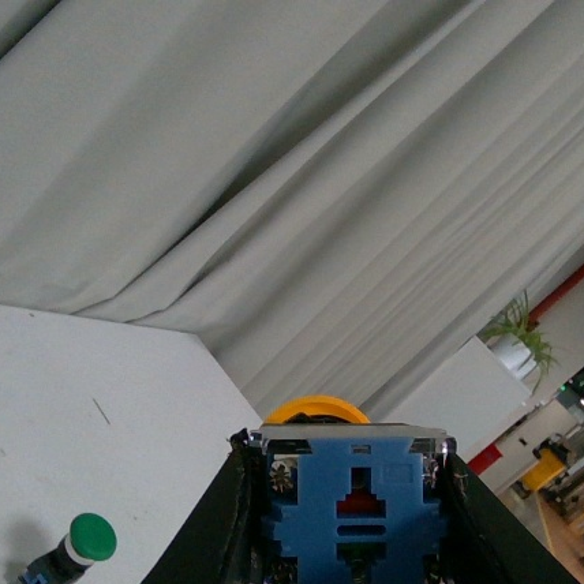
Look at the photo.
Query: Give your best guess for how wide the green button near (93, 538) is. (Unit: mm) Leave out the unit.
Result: 32
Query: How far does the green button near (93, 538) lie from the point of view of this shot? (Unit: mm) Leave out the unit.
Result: 383
